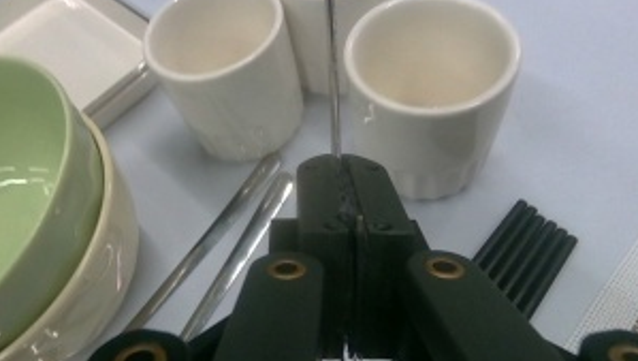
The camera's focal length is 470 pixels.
Q: Taking 20 cm as the threshold, is the point at (540, 43) beyond it from the camera?
A: yes
Q: The point at (408, 110) nearer to the lens than the point at (374, 287)?
A: no
Q: How much is the distance from the point at (404, 129) to the point at (73, 300)?
A: 12.8 cm
Q: farther from camera: the point at (257, 41) than the point at (73, 300)?
A: yes
Q: Find the distance between the point at (380, 325) and the camera.
A: 8.0 cm
